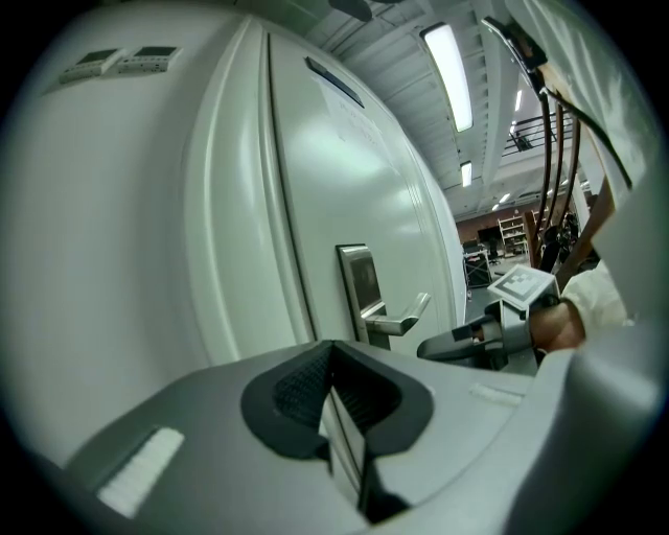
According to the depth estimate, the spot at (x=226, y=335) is 9 cm from the camera.
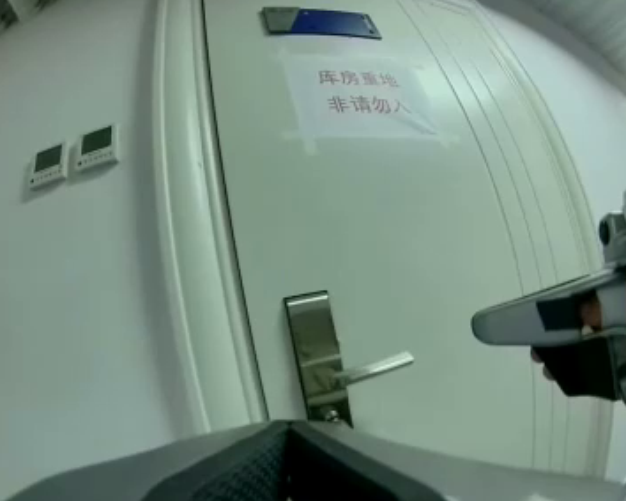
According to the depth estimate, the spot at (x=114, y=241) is 37 cm from the camera.
